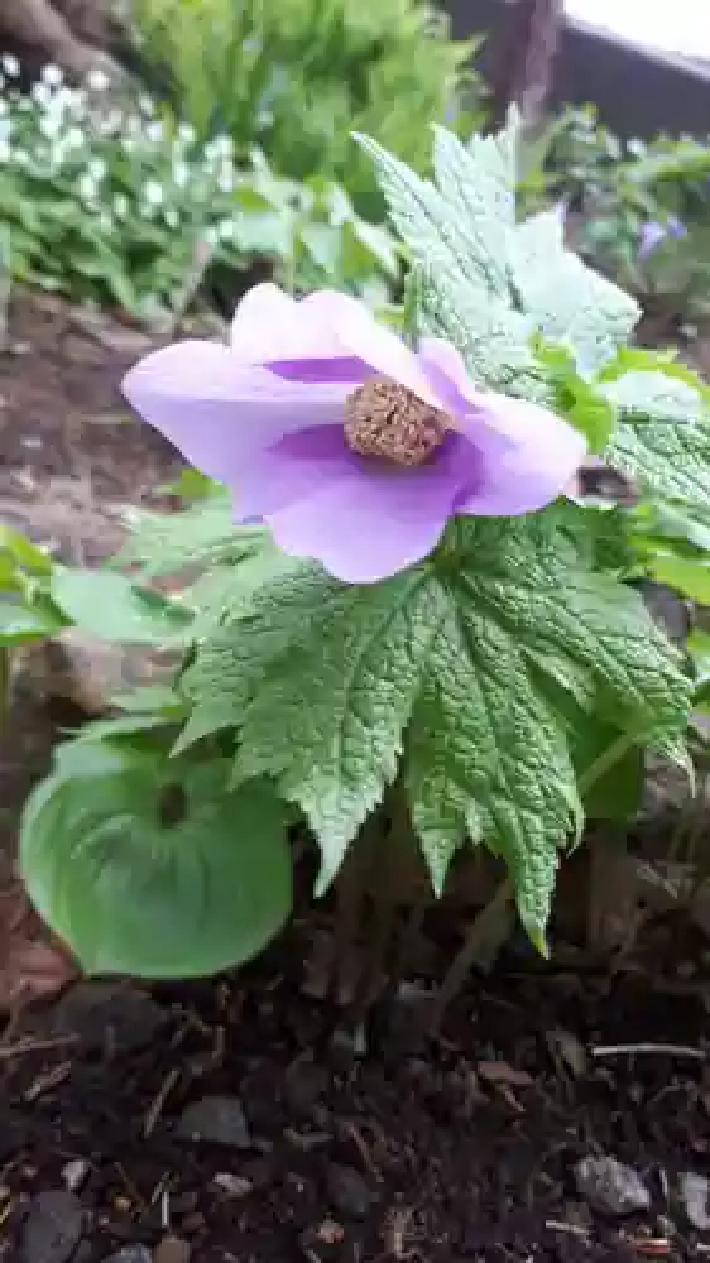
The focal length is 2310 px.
In the real world, how wide is the green leaf near (443, 693) in millimetres?
It's about 76 mm across.
Measure the width of the small stone near (610, 1185) from the image. Give it in millimetres.
Around 10 mm across.
Who's farther from the camera here, the flower petal near (223, 405) or the small stone near (610, 1185)?
The small stone is farther.
What's the range from the camera to the purple flower near (347, 433) in millimetres?
It's about 356 mm away.
Which object, the purple flower near (347, 433) or the small stone near (610, 1185), has the longer longest side?
Probably the purple flower.
